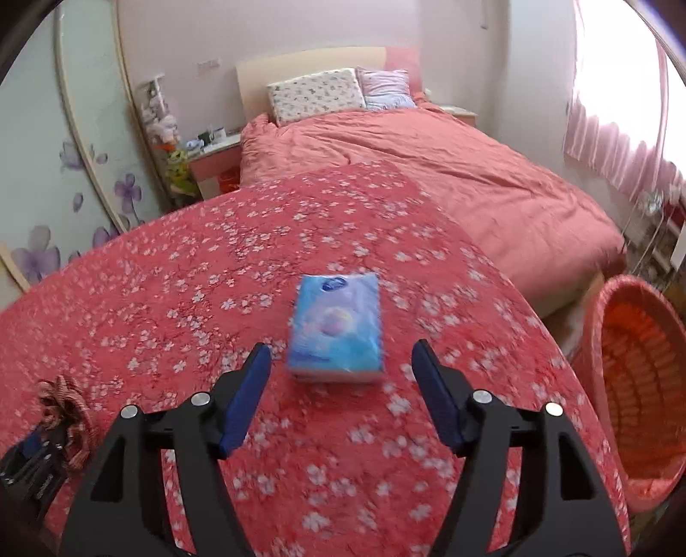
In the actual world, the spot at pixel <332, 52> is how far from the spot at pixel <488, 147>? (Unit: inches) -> 54.3 in
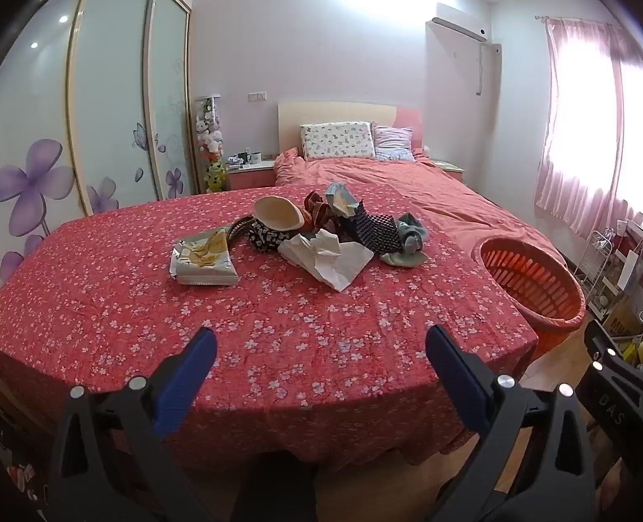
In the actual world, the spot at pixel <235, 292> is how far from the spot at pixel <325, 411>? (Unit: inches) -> 7.1 in
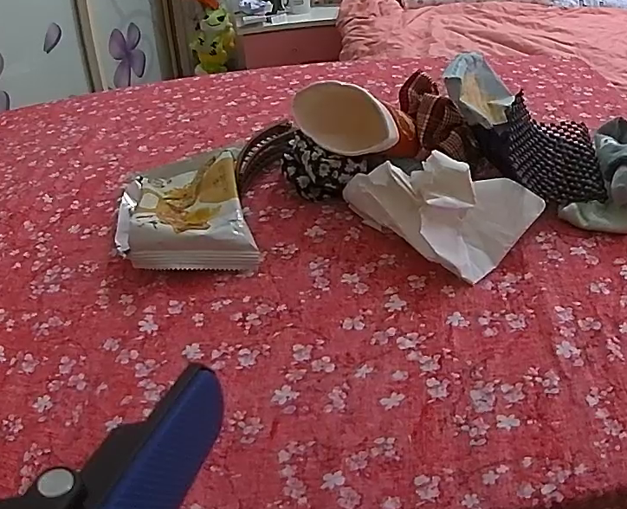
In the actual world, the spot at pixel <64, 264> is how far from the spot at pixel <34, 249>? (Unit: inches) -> 1.8 in
